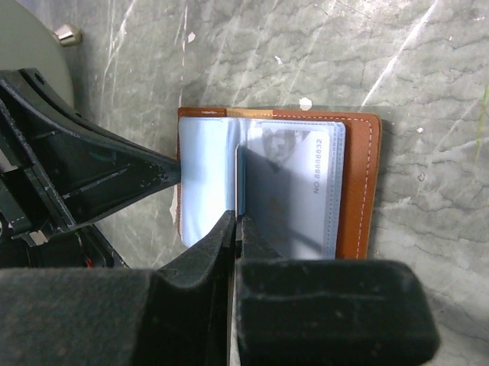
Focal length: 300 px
* **estimated depth of the open holder at column 359, row 191:** 13.1cm
* **the open holder at column 359, row 191 L-R distance from jaws:** 5.1cm right
